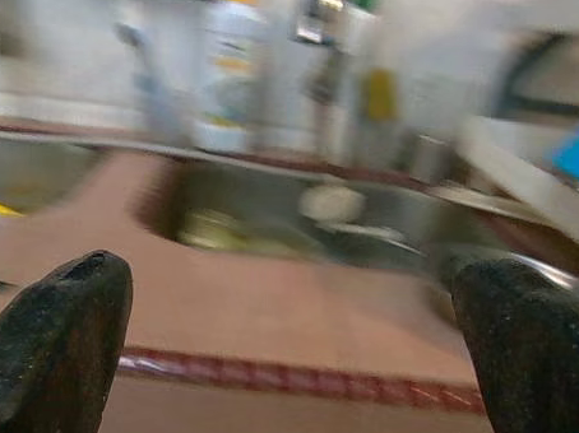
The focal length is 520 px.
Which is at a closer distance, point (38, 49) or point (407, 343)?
point (407, 343)

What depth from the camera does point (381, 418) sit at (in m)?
0.297

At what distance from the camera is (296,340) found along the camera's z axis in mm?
327

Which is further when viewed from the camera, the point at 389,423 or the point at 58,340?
the point at 389,423

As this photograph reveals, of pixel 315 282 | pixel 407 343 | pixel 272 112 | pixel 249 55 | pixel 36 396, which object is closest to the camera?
pixel 36 396

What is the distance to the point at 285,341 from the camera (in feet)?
1.059

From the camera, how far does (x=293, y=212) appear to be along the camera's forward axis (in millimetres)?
748

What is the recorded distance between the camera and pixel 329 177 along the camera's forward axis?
2.417 ft

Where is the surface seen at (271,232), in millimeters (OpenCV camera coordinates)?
(-28, 24, 744)

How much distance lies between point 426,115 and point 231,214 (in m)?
0.321

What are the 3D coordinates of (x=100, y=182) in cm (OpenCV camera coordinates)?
(-21.2, -3.8, 55.8)

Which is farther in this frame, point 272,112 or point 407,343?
point 272,112

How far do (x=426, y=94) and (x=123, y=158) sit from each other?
442mm

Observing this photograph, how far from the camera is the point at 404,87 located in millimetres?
772

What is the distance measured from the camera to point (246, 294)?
1.223 ft

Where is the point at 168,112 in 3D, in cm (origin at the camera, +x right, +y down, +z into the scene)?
(-16.4, -14.0, 68.8)

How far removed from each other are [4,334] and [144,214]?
0.448m

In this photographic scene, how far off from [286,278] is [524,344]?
331mm

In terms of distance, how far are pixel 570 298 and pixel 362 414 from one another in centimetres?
23.9

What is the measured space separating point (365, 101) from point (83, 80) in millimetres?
422

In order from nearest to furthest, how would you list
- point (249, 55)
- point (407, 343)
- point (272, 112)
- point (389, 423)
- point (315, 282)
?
1. point (389, 423)
2. point (407, 343)
3. point (315, 282)
4. point (249, 55)
5. point (272, 112)

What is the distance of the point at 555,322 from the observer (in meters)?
0.074

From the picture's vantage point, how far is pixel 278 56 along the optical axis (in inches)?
30.20
